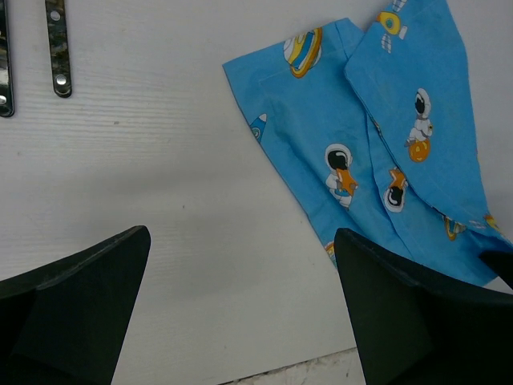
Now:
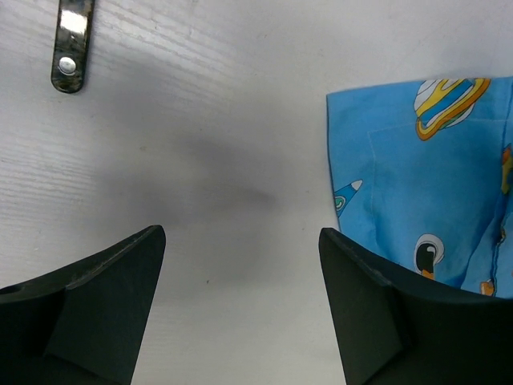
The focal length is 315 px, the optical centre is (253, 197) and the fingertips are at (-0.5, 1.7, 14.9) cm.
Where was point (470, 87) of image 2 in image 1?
[313, 36]
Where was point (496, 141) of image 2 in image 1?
[344, 64]
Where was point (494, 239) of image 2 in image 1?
[376, 131]
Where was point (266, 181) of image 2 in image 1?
[201, 128]
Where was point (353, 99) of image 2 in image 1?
[241, 63]
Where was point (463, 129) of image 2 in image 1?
[323, 63]
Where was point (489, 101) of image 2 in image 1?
[327, 40]
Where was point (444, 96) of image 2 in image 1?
[302, 46]
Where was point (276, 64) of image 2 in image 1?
[183, 54]
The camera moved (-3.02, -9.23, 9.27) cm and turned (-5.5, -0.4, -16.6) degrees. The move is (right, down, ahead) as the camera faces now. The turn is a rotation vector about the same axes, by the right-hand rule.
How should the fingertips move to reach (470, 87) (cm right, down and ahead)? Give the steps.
Match in image 1: (313, 36)
Lens distortion: small
With the camera's turn undone = (313, 36) rotated by (5.5, 0.4, 16.6) degrees = (369, 22)
Disparity in x = 369 − 470 = -101 px
Pixels from centre = 369 − 253 = 116 px
Depth = (focal length × move right − pixels from centre × move ahead) ÷ disparity = (315 × (-3.02) − 116 × 9.27) ÷ (-101) = (-951.3 − 1075.32) ÷ (-101) = -2026.62 ÷ (-101) = 20.1 cm
Right of the camera ≈ 14.1 cm
Down from the camera ≈ -7.1 cm
From the fingertips = (right, down, depth) − fingertips = (14.1, -7.1, 20.1) − (-0.5, 1.7, 14.9) = (14.6, -8.8, 5.2) cm
Is that point where the fingertips would close? no
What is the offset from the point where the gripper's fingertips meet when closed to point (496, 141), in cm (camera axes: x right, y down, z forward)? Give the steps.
Match in image 1: (344, 64)
Lens distortion: small
With the camera's turn undone = (344, 64) rotated by (5.5, 0.4, 16.6) degrees = (391, 61)
Disparity in x = 391 − 496 = -105 px
Pixels from centre = 391 − 253 = 138 px
Depth = (focal length × move right − pixels from centre × move ahead) ÷ disparity = (315 × (-3.02) − 138 × 9.27) ÷ (-105) = (-951.3 − 1279.26) ÷ (-105) = -2230.56 ÷ (-105) = 21.2 cm
Right of the camera ≈ 16.7 cm
Down from the camera ≈ -3.8 cm
From the fingertips = (right, down, depth) − fingertips = (16.7, -3.8, 21.2) − (-0.5, 1.7, 14.9) = (17.2, -5.5, 6.3) cm
Is that point where the fingertips would close? no
